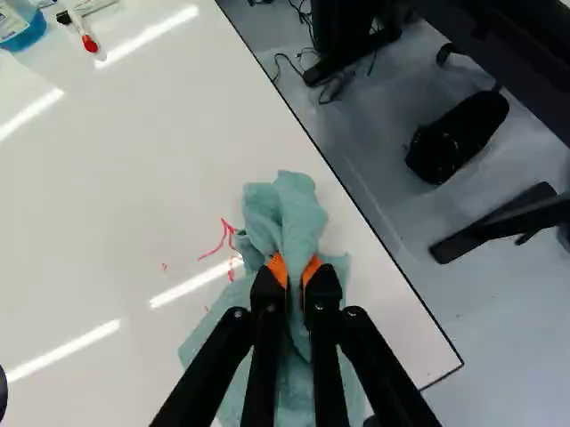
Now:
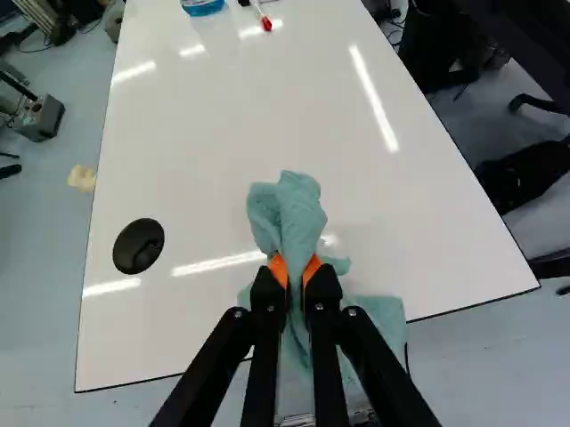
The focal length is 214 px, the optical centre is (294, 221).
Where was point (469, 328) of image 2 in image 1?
[439, 300]
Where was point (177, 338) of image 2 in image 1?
out of view
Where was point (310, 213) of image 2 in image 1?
moved
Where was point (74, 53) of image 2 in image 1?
out of view
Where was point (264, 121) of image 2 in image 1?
[94, 188]
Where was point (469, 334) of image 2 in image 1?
[440, 305]
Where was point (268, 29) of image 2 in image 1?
[94, 51]
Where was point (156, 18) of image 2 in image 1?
out of view
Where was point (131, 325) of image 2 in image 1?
out of view
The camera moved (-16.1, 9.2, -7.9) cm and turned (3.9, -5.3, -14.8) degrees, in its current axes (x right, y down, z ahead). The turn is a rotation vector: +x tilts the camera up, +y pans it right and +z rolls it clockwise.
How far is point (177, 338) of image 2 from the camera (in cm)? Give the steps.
Match in image 1: out of view, so can't triangulate
Depth by eye: about 25.9 cm
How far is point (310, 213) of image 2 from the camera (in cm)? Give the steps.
Match in image 1: it moved, so can't triangulate
Depth by eye: about 15.7 cm
